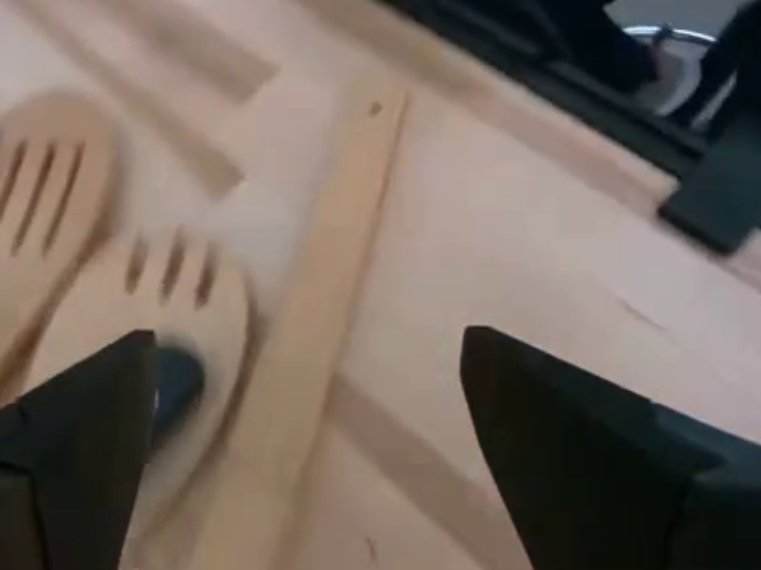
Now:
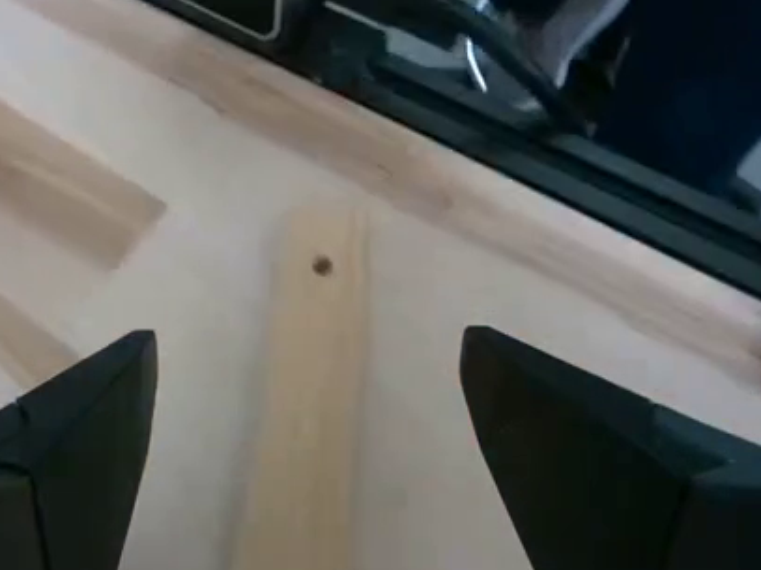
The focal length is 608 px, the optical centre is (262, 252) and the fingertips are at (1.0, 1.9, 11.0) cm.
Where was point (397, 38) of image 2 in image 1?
out of view
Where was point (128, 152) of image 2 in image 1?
[256, 36]
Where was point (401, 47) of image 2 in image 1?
out of view
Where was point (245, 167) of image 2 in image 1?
[335, 53]
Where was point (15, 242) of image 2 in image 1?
[181, 82]
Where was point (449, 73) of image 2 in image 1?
[484, 11]
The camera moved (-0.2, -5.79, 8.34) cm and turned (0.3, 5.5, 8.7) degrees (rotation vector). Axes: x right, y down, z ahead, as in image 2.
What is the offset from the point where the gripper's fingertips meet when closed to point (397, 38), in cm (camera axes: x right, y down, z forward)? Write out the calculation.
Match in image 1: out of view, so can't triangulate
Depth by eye ≈ 16.2 cm
Right of the camera = (x - centre x) · depth / focal length = (397 - 262) · 16.2 / 608 = 3.6 cm
Down from the camera = (y - centre y) · depth / focal length = (38 - 252) · 16.2 / 608 = -5.7 cm
Offset = (right, down, depth) - fingertips = (3.6, -5.7, 16.2) - (1.0, 1.9, 11.0) = (2.6, -7.6, 5.2) cm
Would closing now pinch that exact spot? no
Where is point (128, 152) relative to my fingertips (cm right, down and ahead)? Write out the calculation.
Match in image 1: (256, 36)
Lens distortion: small
Corrected for the turn = (256, 36) rotated by (-0.3, -5.5, -8.7) degrees = (165, 46)
Shift in y = 46 - 152 = -106 px
Pixels from centre = 46 - 252 = -206 px
Depth = (focal length · move down - pixels from centre · move ahead) / shift = (608 · (-5.79) - (-206) · 8.34) / (-106) = (-3520.32 - (-1718.04)) / (-106) = -1802.28 / (-106) = 17.0 cm
Right of the camera = (x - centre x) · depth / focal length = (128 - 262) · 17.0 / 608 = -3.7 cm
Down from the camera = (y - centre y) · depth / focal length = (152 - 252) · 17.0 / 608 = -2.8 cm
Offset = (right, down, depth) - fingertips = (-3.7, -2.8, 17.0) - (1.0, 1.9, 11.0) = (-4.7, -4.7, 6.0) cm
Would closing now pinch that exact spot? no
